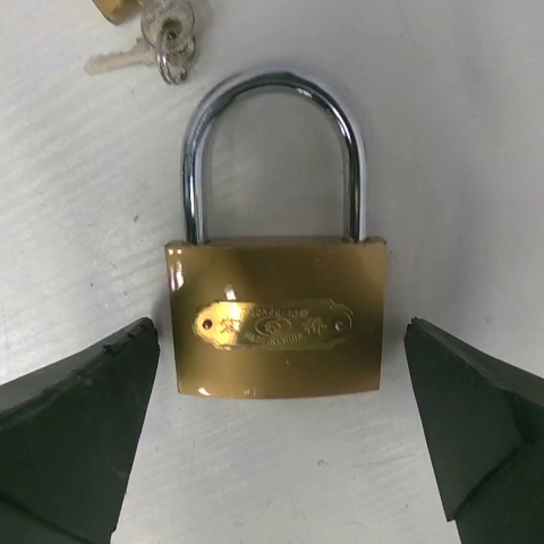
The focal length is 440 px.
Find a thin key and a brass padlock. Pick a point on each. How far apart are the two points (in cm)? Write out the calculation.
Thin key: pixel (143, 56), depth ≈ 12.7 cm
Brass padlock: pixel (279, 316), depth ≈ 13.2 cm
Gap across the image ≈ 8.6 cm
Depth gap = 13.2 − 12.7 = 0.5 cm
Straight-line distance = √(gap across the image² + depth gap²) = √(8.6² + 0.5²) = 8.6 cm
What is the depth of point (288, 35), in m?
0.127
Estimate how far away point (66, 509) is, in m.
0.086
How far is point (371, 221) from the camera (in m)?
0.142
